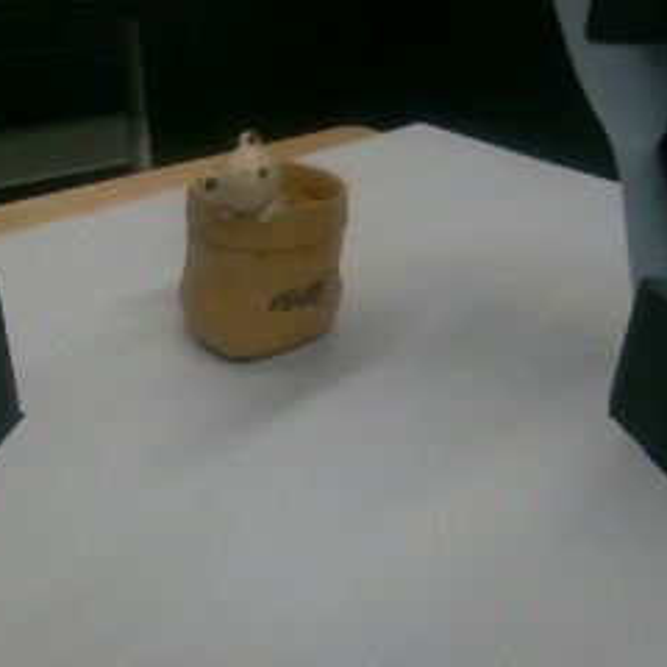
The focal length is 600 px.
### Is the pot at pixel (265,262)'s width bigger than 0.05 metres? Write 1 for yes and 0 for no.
1

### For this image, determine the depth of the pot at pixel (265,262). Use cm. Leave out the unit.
26.8

